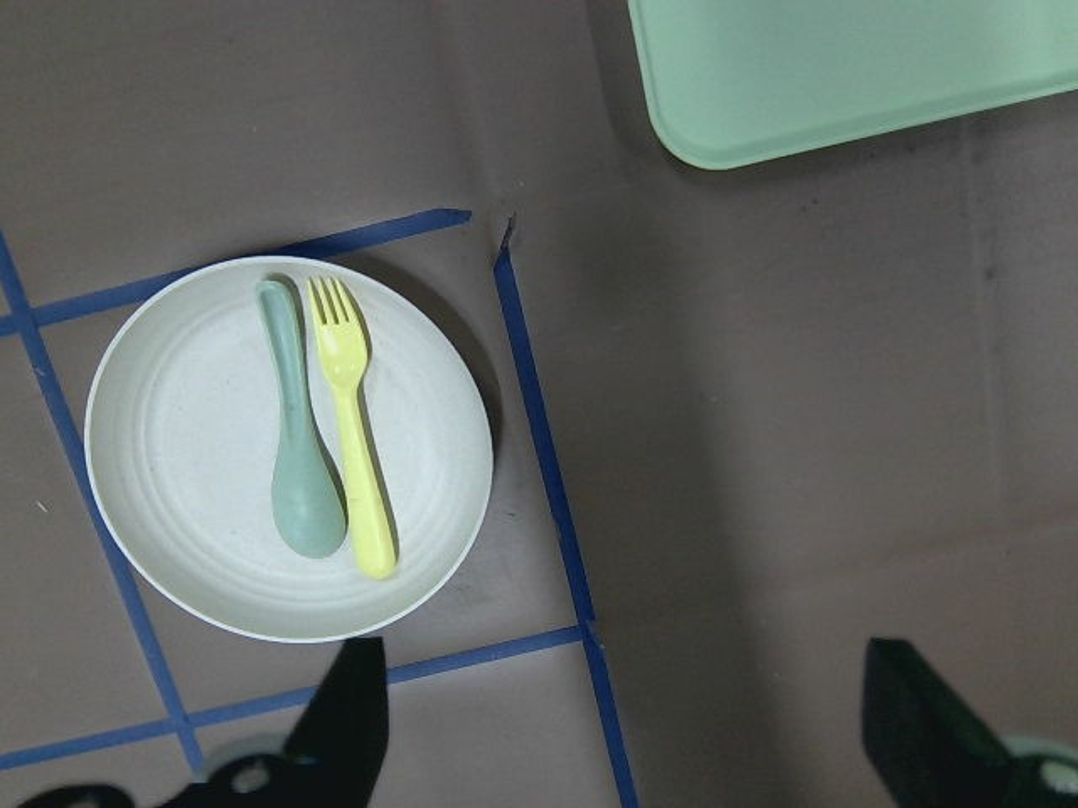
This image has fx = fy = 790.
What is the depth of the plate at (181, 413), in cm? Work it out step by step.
Actual size ≈ 20.2 cm
Opposite edges: (143, 304), (432, 593)
Apparent size = √((432 − 143)² + (593 − 304)²) = 409 px
Distance from the camera = focal length × actual size ÷ apparent size = 790 × 20.2 ÷ 409 = 39.0 cm
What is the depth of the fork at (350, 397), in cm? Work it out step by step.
Actual size ≈ 16.0 cm
Opposite edges: (330, 279), (382, 577)
Apparent size = √((382 − 330)² + (577 − 279)²) = 303 px
Distance from the camera = focal length × actual size ÷ apparent size = 790 × 16.0 ÷ 303 = 41.7 cm
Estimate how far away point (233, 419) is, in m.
0.413
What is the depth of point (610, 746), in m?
0.466
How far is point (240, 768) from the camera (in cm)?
9.5
